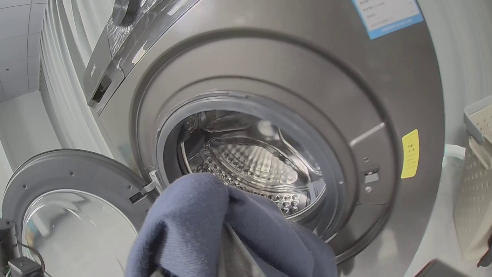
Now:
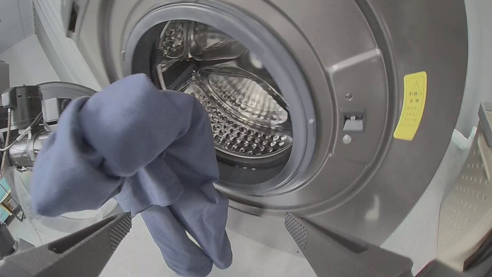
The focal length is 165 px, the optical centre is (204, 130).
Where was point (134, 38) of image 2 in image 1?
[172, 121]
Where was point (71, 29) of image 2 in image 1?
[95, 99]
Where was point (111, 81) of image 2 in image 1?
[139, 156]
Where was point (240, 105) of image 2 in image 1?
[252, 171]
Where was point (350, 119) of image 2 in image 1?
[369, 174]
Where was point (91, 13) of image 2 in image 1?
[124, 91]
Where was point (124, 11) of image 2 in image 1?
[163, 95]
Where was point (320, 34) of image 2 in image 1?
[342, 119]
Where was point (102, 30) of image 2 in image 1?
[134, 108]
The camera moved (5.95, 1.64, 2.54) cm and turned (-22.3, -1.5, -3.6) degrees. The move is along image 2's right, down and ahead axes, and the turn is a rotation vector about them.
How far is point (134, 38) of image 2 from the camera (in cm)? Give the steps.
Same point in image 1: (172, 121)
Lens distortion: too large to triangulate
Estimated depth ≈ 19.9 cm
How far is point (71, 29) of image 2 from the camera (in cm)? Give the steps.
Same point in image 1: (95, 99)
Lens distortion: too large to triangulate
Estimated depth ≈ 28.5 cm
